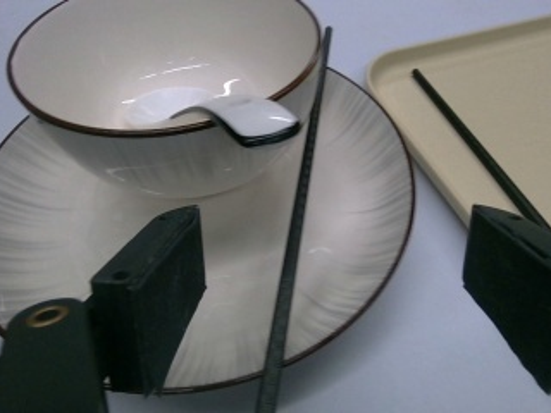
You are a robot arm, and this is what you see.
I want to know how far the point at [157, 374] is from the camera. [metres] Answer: 0.075 metres
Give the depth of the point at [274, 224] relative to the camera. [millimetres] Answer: 234 millimetres
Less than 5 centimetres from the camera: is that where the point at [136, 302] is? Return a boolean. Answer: false
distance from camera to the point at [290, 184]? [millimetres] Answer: 242 millimetres
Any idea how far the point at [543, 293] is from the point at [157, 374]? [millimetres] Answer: 77 millimetres
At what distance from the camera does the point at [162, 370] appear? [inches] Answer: 3.0 inches
